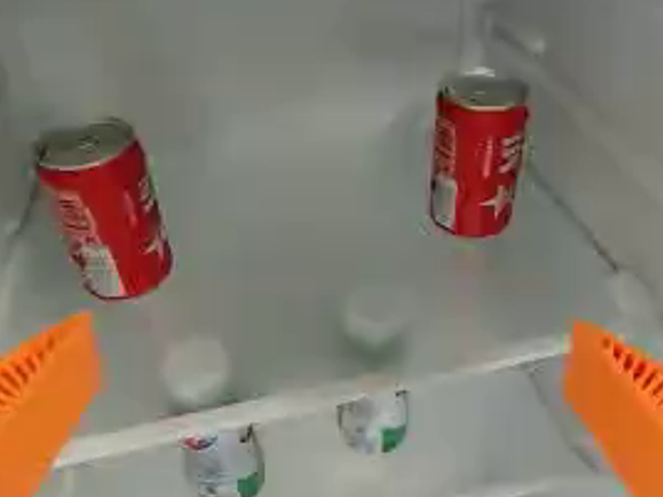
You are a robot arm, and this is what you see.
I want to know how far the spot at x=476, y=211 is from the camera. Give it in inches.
Approximately 15.3 inches

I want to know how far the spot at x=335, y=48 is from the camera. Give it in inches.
Approximately 18.8 inches

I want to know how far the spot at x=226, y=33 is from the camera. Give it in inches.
Approximately 17.9 inches

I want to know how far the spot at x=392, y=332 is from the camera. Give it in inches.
Approximately 14.9 inches

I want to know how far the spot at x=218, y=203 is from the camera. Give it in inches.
Approximately 18.6 inches

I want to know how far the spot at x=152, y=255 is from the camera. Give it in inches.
Approximately 14.3 inches

